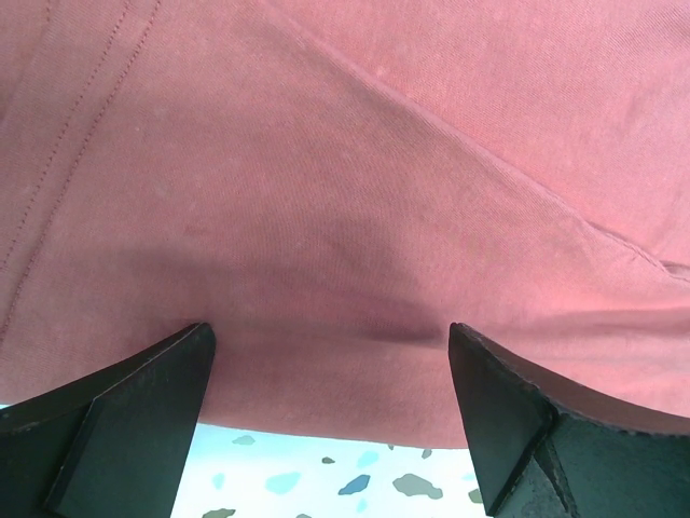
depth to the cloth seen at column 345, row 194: 15.0 cm
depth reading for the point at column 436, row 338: 17.5 cm
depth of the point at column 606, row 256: 18.4 cm
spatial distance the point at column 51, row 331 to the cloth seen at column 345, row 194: 10.8 cm
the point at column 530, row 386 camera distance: 8.8 cm
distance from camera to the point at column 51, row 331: 13.7 cm
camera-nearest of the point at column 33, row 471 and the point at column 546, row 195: the point at column 33, row 471
